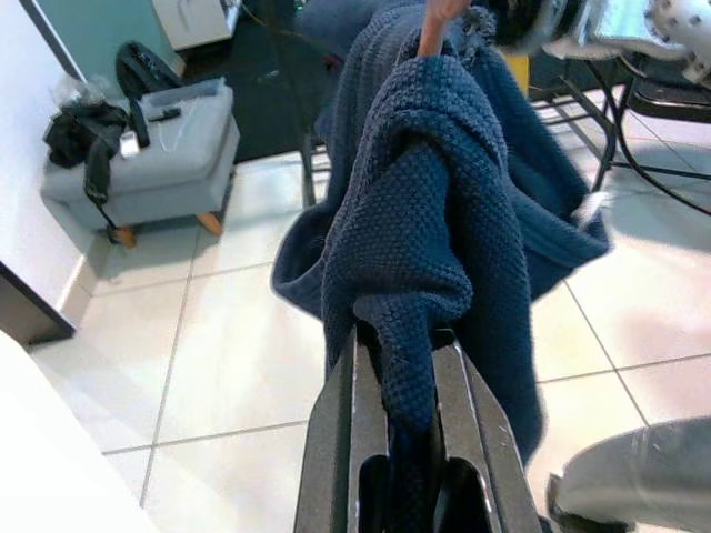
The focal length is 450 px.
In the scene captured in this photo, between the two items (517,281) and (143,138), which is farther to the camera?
(143,138)

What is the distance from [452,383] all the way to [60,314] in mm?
1392

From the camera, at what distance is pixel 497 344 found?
9.5cm

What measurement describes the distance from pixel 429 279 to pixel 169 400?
1144 millimetres

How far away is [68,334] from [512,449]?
1.423 metres

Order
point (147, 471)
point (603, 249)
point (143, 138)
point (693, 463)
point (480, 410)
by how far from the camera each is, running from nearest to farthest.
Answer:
point (480, 410) → point (603, 249) → point (693, 463) → point (147, 471) → point (143, 138)

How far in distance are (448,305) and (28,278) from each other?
52.92 inches

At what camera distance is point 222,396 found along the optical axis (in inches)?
42.18

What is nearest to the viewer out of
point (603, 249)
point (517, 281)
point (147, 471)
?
point (517, 281)

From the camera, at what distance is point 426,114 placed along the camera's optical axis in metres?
0.084

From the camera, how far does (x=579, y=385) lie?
1.000 m

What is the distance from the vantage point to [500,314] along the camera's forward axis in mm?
94

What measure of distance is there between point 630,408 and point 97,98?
5.161 ft

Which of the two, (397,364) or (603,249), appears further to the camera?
(603,249)

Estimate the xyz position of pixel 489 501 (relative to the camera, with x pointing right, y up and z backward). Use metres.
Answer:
(0.018, -0.032, -0.061)

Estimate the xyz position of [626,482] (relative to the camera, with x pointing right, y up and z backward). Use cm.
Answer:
(26.2, -21.4, -44.1)

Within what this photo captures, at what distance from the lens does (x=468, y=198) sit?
0.292ft

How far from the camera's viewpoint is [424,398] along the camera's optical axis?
7.2 centimetres

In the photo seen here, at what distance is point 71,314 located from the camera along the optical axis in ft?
4.046

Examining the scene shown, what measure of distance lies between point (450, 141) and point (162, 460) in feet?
3.626

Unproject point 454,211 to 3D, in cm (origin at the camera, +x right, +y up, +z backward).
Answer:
(1.9, 1.1, -8.9)

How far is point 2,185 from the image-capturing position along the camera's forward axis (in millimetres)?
1107

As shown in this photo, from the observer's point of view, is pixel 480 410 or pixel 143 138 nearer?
pixel 480 410
